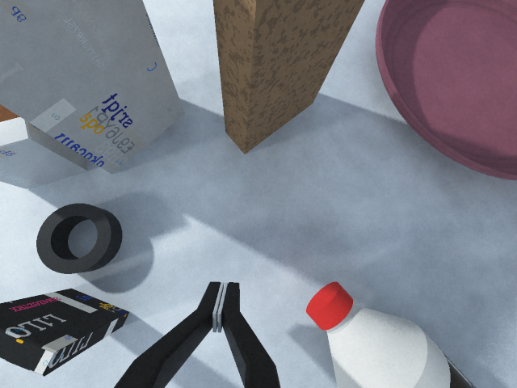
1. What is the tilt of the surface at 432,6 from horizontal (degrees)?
20
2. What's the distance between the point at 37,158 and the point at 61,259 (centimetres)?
7.3
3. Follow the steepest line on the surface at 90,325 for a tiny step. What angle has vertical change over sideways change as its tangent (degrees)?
90
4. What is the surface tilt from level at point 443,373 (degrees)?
33
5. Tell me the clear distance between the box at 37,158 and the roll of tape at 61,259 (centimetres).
3.1
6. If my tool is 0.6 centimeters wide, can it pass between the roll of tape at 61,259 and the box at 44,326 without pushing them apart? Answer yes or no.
Yes.
